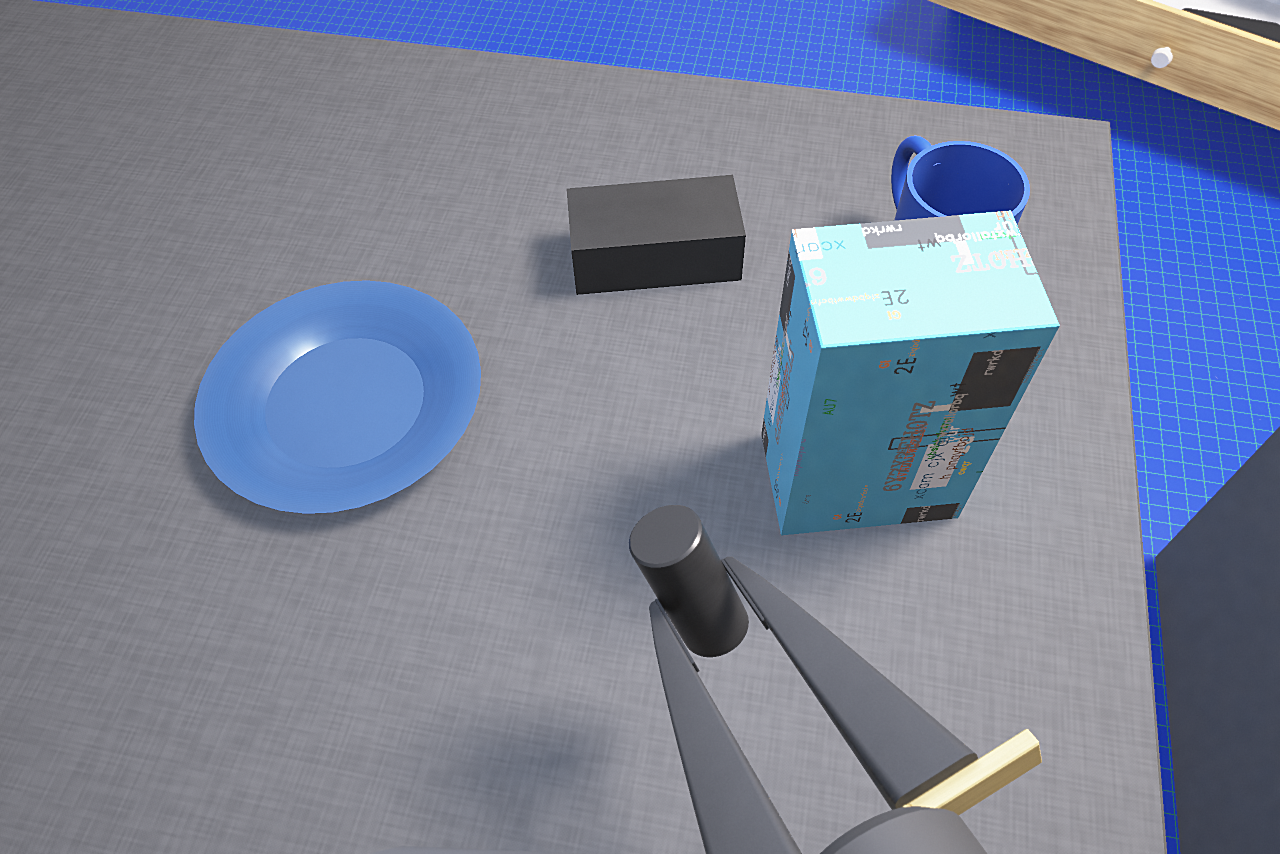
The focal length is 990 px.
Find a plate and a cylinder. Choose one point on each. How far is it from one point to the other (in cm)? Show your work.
Plate: pixel (337, 397), depth ≈ 58.9 cm
Cylinder: pixel (689, 580), depth ≈ 36.6 cm
Gap in the image plane ≈ 21.3 cm
Depth gap = 58.9 − 36.6 = 22.3 cm
Total distance = √(gap in the image plane² + depth gap²) = √(21.3² + 22.3²) = 30.8 cm
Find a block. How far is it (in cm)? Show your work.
Location: (656, 234)
Opposite edges: (571, 241), (743, 227)
Span in pixels = √((743 − 571)² + (241 − 227)²) = 173 px
Real span ≈ 10.6 cm
Depth = focal length × real span / span in pixels = 990 × 10.6 / 173 = 60.7 cm
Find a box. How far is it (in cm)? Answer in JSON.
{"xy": [898, 367], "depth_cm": 41.4}
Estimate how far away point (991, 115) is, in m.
0.719
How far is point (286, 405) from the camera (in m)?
0.587
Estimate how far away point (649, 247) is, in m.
0.604
